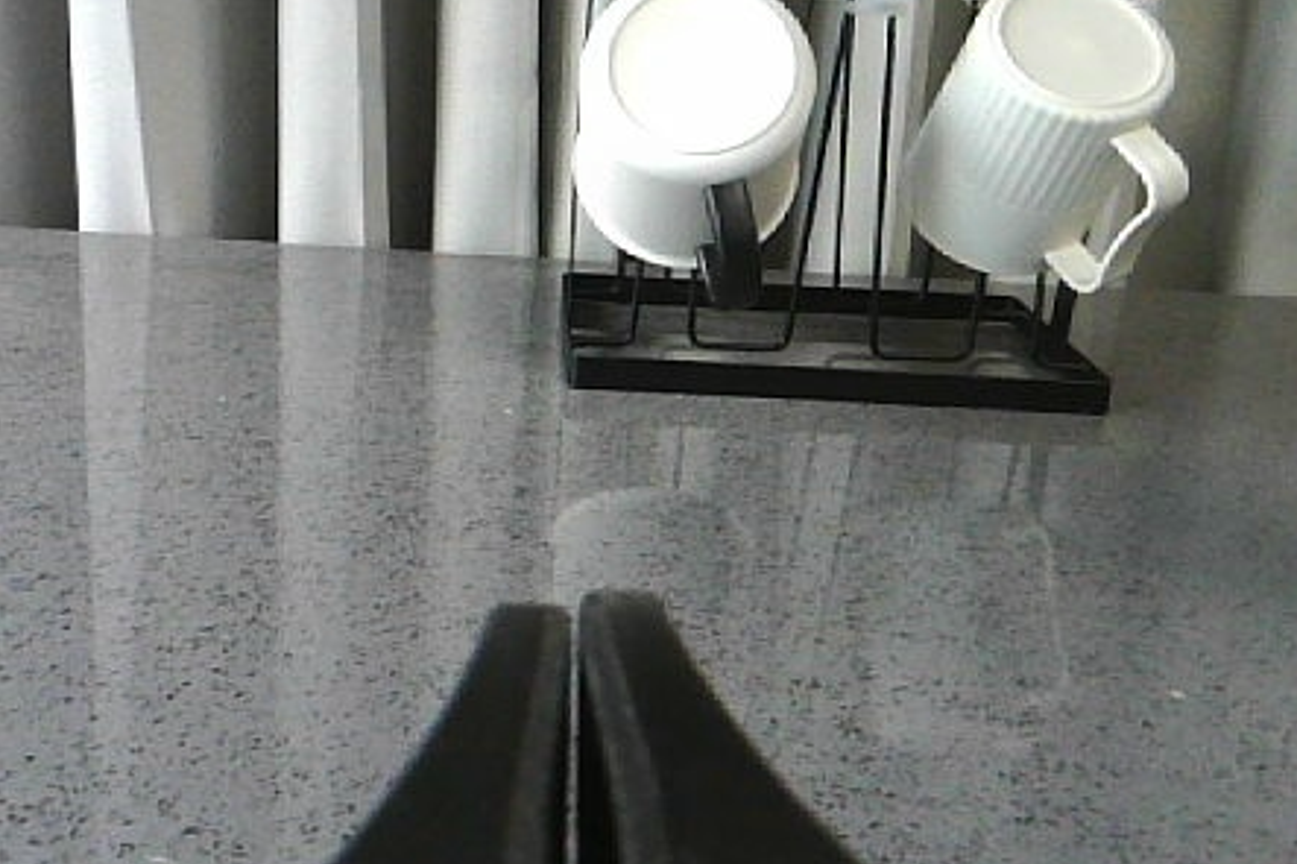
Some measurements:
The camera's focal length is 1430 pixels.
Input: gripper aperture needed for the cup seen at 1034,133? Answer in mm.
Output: 98mm.
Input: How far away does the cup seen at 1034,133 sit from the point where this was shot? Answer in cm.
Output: 53.0cm.
